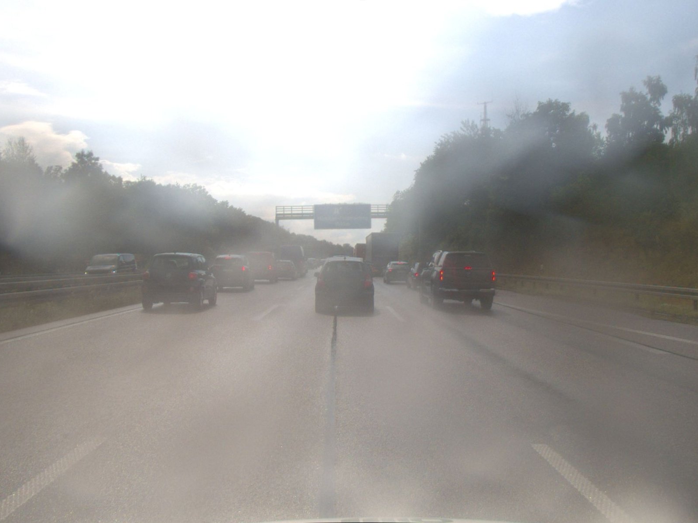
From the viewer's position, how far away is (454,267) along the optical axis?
2142 centimetres

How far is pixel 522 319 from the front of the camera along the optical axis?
18.7m

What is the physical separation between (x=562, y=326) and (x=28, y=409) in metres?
12.2

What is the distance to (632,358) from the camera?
11.3 m

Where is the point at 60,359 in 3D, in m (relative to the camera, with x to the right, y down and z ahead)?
(-4.33, 1.40, 10.65)

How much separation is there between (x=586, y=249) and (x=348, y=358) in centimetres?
3854

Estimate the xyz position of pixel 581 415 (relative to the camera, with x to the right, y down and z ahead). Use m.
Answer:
(2.35, 1.49, 7.09)

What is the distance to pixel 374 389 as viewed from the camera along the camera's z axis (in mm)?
8400

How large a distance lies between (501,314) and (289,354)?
417 inches

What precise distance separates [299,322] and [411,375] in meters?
8.31

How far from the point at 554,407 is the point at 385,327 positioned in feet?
29.9

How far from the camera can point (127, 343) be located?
503 inches

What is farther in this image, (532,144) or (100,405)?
(532,144)

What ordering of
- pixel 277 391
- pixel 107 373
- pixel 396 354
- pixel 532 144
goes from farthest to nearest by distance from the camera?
pixel 532 144 > pixel 396 354 > pixel 107 373 > pixel 277 391

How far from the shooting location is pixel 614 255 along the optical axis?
42.4 metres

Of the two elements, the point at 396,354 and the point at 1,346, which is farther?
the point at 1,346

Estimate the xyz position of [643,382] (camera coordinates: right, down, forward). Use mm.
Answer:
(3781, 1473, 8987)

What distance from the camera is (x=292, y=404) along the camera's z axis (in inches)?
294

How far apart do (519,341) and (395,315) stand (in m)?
6.50

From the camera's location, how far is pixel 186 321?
17.3 metres

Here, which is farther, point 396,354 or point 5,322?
point 5,322

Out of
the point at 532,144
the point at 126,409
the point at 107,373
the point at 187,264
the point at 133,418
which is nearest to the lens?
the point at 133,418

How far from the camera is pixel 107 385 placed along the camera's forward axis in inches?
336
